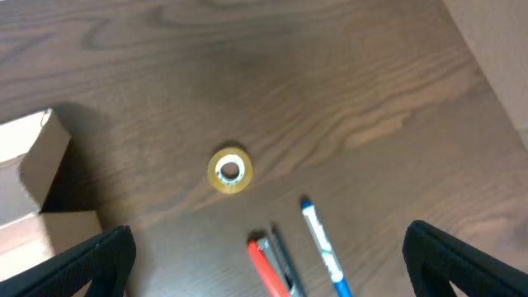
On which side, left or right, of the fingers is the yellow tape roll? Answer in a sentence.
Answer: For the yellow tape roll, it's left.
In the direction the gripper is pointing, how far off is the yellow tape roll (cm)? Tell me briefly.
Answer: 20.6 cm forward.
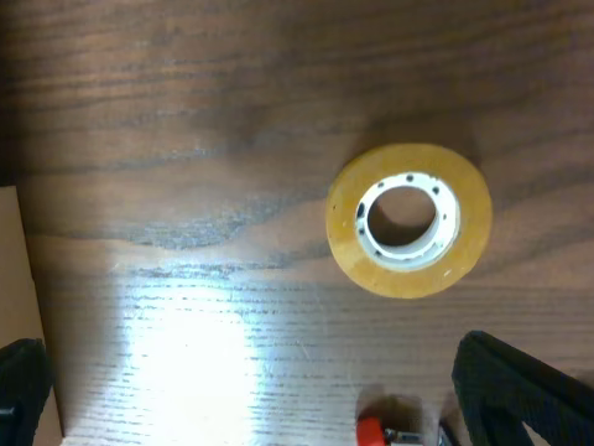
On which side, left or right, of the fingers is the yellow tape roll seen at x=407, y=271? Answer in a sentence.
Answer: For the yellow tape roll, it's right.
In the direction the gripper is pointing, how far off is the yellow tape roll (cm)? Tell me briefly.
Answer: 5.1 cm forward.
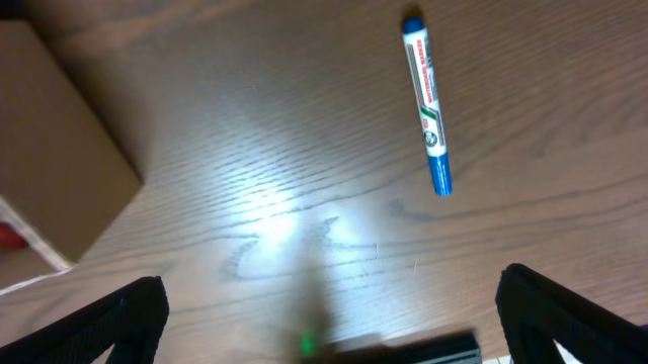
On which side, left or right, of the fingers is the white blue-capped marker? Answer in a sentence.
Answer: For the white blue-capped marker, it's right.
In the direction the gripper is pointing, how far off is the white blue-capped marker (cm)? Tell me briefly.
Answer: 16.3 cm forward.
